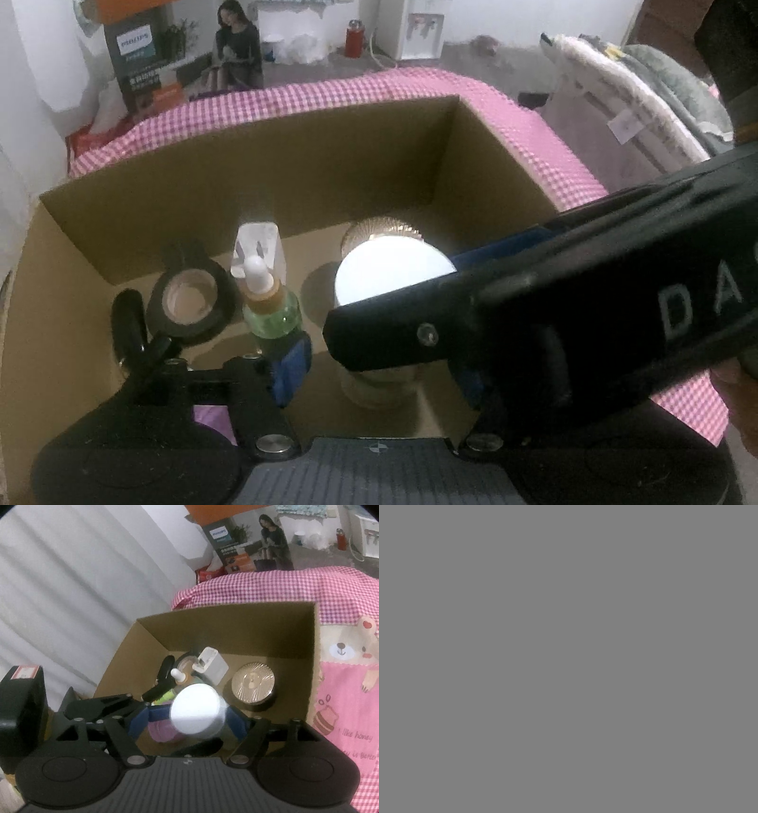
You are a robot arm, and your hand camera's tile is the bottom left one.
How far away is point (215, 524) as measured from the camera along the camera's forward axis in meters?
0.699

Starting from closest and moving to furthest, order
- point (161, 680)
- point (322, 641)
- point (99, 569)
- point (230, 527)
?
point (322, 641) → point (161, 680) → point (230, 527) → point (99, 569)

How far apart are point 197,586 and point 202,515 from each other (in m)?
0.612

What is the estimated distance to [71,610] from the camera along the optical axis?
2.817 feet

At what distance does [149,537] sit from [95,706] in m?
1.233

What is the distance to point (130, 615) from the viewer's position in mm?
1154

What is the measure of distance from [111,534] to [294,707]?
1.308 metres

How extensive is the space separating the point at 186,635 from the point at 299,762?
28.4 cm

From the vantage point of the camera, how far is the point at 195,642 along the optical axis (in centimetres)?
32.2

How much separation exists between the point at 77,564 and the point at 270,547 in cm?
113.3

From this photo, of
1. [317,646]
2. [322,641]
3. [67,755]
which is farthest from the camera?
[322,641]

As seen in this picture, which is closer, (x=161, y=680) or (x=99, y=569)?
(x=161, y=680)

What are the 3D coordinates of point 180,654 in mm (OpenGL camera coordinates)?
(-20, 22, -376)

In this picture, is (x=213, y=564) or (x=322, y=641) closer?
(x=322, y=641)

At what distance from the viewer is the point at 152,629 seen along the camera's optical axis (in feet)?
1.112

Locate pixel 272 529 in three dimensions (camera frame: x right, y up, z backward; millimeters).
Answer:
(433, 699, -628)

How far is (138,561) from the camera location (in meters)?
1.033

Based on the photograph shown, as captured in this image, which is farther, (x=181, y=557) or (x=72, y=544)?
(x=181, y=557)

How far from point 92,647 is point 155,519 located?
955 mm

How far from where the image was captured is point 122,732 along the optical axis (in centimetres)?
7.5

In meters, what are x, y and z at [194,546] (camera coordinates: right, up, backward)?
(0.045, 0.954, -1.183)

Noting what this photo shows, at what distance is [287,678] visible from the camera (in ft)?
0.756

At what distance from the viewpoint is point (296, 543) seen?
3.165 feet
